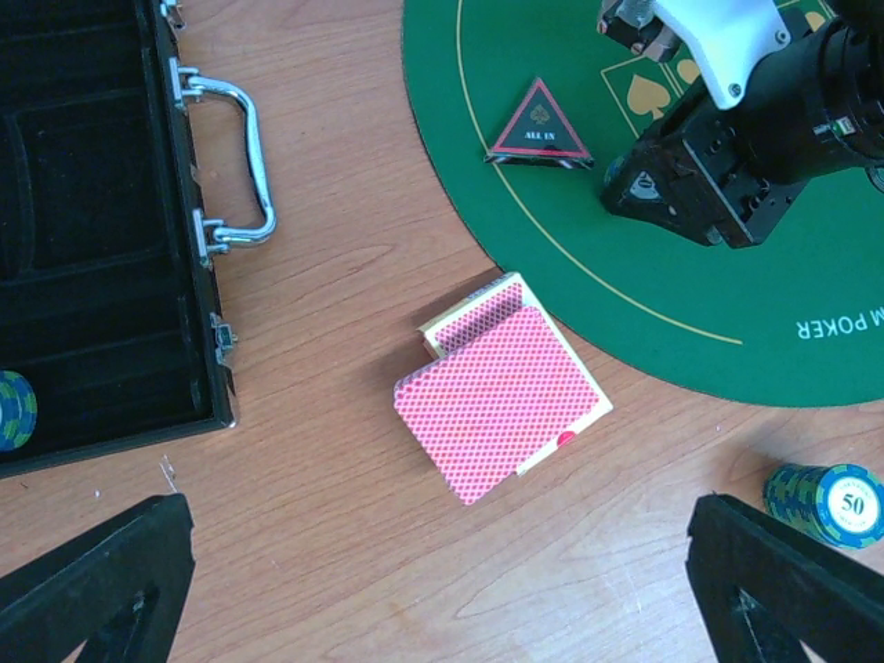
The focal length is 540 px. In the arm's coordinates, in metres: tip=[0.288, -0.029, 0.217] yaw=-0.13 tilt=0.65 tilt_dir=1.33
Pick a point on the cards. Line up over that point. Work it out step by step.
Cards: pixel (504, 387)
Spot straight below the gripper: (408, 477)
Error right in the picture ≈ 0.047 m
Error up in the picture ≈ 0.047 m
Picture right, in the arm's axes = (cos(yaw), sin(yaw)) = (cos(-0.13), sin(-0.13)) = (0.992, -0.130)
Picture up, in the arm's axes = (-sin(yaw), cos(yaw)) = (0.130, 0.992)
Move = error right × picture right + error up × picture up = 0.047 × (0.992, -0.130) + 0.047 × (0.130, 0.992) = (0.053, 0.041) m
Target = tip + move = (0.288, -0.029) + (0.053, 0.041) = (0.341, 0.012) m
Length of the move = √(0.053² + 0.041²) = 0.067 m
Lined up before moving (within 0.02 m)? 0.067 ≥ 0.02, so no
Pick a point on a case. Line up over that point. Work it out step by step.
Case: pixel (97, 249)
Spot straight below the gripper: (408, 477)
Error right in the picture ≈ -0.173 m
Error up in the picture ≈ 0.122 m
Picture right, in the arm's axes = (cos(yaw), sin(yaw)) = (cos(-0.13), sin(-0.13)) = (0.992, -0.130)
Picture up, in the arm's axes = (-sin(yaw), cos(yaw)) = (0.130, 0.992)
Move = error right × picture right + error up × picture up = -0.173 × (0.992, -0.130) + 0.122 × (0.130, 0.992) = (-0.156, 0.144) m
Target = tip + move = (0.288, -0.029) + (-0.156, 0.144) = (0.132, 0.115) m
Length of the move = √((-0.156)² + 0.144²) = 0.212 m
Lined up before moving (within 0.02 m)? 0.212 ≥ 0.02, so no
